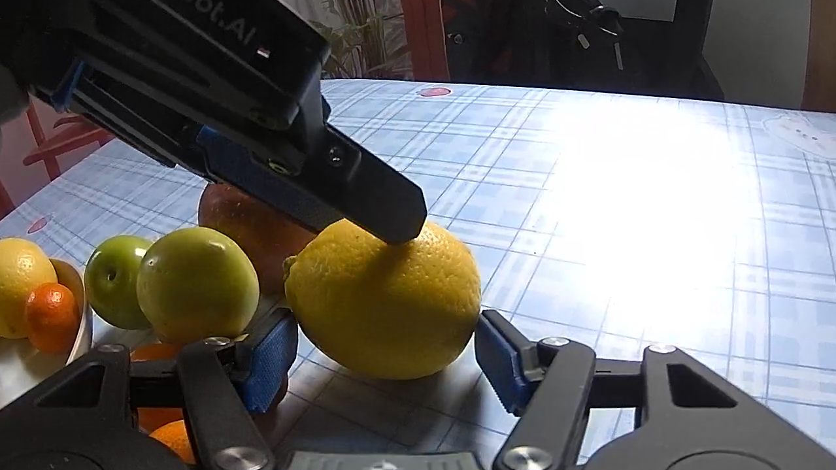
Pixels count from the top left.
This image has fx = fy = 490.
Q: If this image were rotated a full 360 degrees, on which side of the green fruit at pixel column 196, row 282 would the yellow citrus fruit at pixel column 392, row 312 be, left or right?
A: right
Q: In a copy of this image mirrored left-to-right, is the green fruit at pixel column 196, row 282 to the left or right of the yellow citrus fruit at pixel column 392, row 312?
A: right
